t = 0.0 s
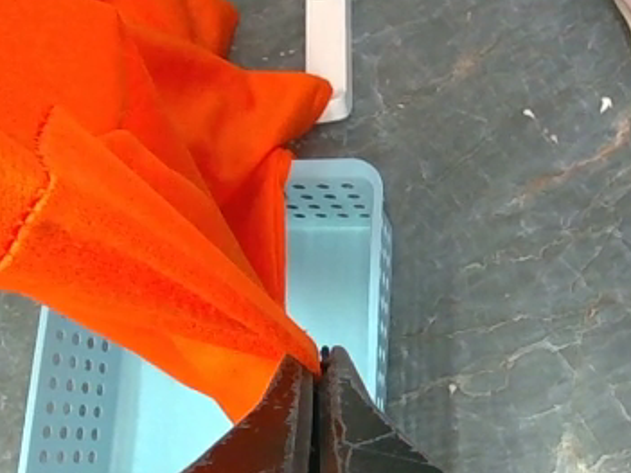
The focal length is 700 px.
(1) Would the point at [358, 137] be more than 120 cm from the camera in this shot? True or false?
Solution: False.
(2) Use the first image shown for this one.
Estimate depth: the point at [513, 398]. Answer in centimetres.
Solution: 41.6 cm.
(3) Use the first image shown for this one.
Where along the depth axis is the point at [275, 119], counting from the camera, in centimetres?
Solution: 41.2 cm.
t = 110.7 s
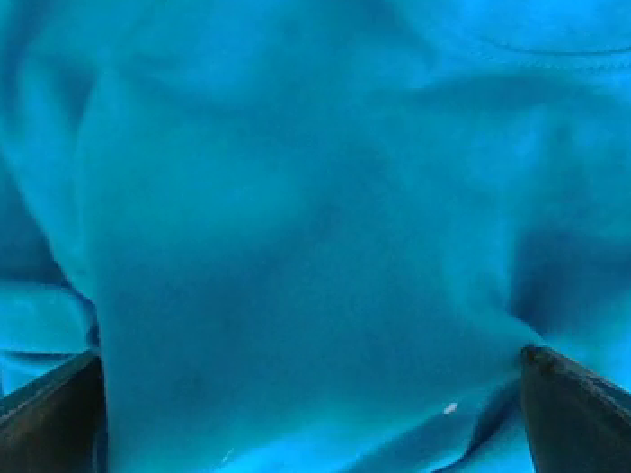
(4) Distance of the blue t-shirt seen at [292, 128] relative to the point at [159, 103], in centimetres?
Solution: 2.5 cm.
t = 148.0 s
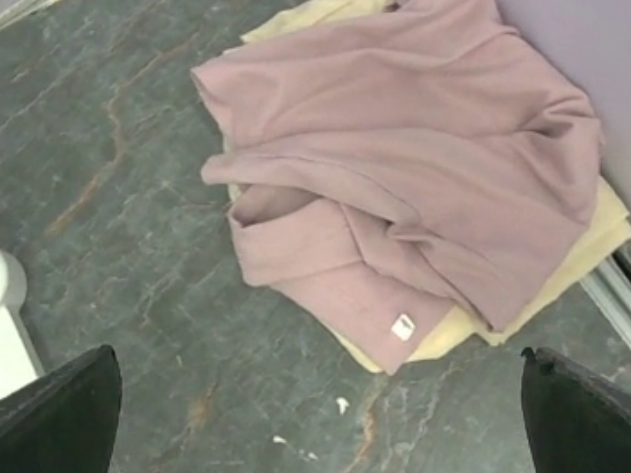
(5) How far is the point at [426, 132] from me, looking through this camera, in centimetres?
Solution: 45.7 cm.
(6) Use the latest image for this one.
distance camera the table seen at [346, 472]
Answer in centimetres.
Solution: 44.4 cm.
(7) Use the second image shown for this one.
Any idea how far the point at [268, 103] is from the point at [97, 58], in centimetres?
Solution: 3.3 cm.
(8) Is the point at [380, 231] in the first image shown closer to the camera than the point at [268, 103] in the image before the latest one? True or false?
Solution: False.
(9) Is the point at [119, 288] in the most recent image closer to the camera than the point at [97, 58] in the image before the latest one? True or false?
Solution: False.
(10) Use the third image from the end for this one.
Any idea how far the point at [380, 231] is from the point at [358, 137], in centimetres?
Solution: 13.1 cm.
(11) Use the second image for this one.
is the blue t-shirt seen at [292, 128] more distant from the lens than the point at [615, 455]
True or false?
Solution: True.
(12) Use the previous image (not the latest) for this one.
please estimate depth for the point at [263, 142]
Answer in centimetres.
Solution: 13.4 cm.
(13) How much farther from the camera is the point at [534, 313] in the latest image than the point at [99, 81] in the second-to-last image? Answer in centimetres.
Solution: 33.2 cm.
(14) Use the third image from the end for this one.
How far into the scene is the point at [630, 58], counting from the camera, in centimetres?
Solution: 45.6 cm.
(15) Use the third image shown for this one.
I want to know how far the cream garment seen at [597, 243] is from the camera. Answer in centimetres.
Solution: 47.4 cm.
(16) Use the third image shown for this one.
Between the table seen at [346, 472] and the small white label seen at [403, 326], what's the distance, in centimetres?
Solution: 10.4 cm.
